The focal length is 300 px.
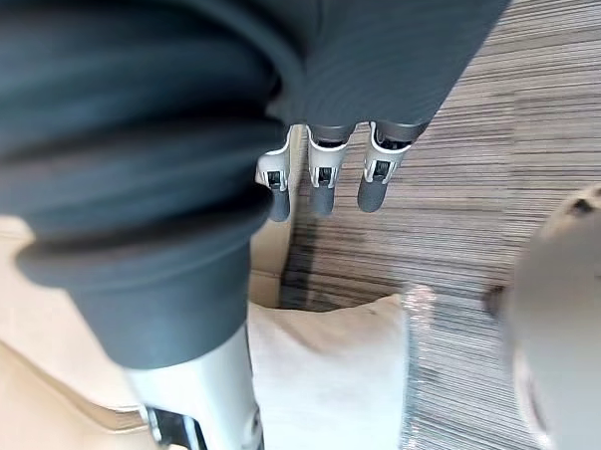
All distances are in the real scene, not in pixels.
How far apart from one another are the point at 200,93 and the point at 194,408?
0.06 m

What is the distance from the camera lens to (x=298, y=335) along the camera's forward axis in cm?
39.8

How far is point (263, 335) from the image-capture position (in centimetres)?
37.4

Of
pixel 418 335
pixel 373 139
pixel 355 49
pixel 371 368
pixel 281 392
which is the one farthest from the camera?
pixel 418 335

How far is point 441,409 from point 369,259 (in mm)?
290

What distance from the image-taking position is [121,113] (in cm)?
4.3

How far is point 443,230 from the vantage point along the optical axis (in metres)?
0.55

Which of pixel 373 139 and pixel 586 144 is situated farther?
pixel 586 144

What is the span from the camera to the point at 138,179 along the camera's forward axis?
46 millimetres

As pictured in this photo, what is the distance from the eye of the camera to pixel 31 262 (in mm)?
50

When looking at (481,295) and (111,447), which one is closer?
(111,447)

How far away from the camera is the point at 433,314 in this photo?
21.29 inches

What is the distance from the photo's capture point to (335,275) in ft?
2.10

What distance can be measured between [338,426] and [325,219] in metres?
0.40

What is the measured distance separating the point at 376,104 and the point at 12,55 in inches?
2.85

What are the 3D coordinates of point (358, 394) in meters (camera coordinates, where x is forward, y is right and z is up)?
(0.416, 0.082, -0.241)

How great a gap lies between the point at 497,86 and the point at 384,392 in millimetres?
556

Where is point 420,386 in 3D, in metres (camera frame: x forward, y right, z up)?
(0.532, 0.216, -0.293)

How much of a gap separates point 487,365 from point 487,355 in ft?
0.05

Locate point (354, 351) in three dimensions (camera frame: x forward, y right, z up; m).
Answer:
(0.427, 0.078, -0.184)

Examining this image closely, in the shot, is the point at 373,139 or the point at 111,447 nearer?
the point at 373,139

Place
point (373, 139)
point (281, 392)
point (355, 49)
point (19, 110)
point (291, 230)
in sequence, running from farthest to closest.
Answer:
point (291, 230) > point (281, 392) > point (373, 139) > point (355, 49) > point (19, 110)

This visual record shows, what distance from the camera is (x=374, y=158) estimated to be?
144mm
